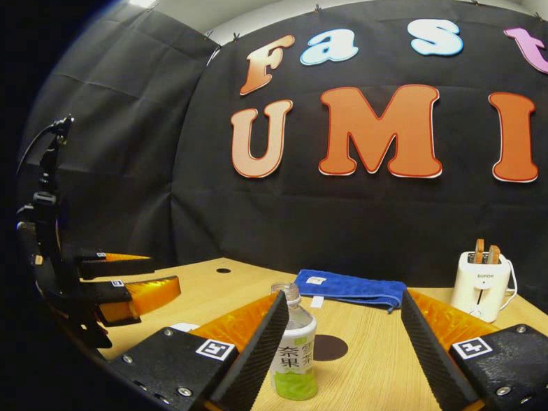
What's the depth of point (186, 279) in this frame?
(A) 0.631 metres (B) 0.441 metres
(A) 0.631 metres

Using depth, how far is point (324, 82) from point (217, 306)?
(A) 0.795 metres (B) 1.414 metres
(A) 0.795 metres

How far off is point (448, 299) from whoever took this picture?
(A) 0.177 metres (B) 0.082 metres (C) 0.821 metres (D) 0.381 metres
(D) 0.381 metres

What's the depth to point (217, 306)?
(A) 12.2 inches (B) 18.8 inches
(B) 18.8 inches

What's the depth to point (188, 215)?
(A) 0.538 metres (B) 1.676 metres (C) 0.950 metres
(C) 0.950 metres

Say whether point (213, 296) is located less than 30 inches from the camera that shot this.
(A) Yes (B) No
(A) Yes

